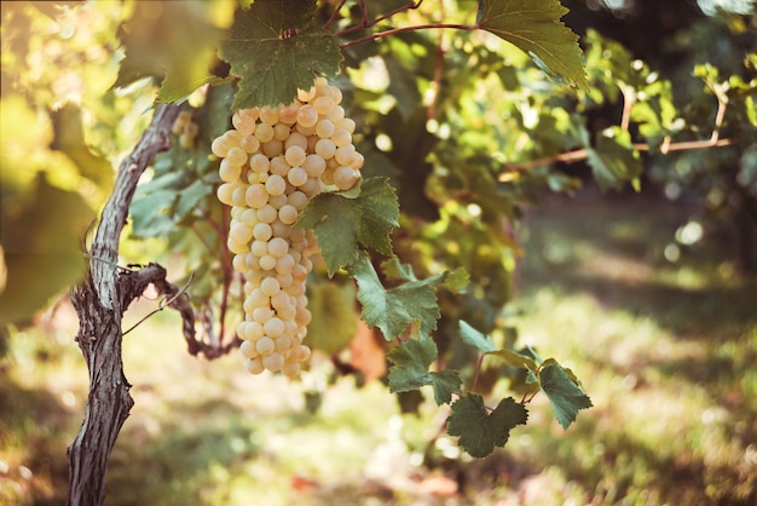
Prompt: Okay, and how long is the white grape seen at (273, 208)? Spell it out.
Response: Twenty-four centimetres.

Prompt: is the grape leaf seen at (352, 222) thinner than 5 centimetres across
Write 1 for yes and 0 for no.
Response: 0

Prompt: Quick one: depth of the grape leaf seen at (352, 222)? Spell it out.
Response: Eighty-two centimetres.

Prompt: How wide do my fingers need to spread to hold the white grape seen at (273, 208)? Spell it out.
Response: Eleven centimetres.

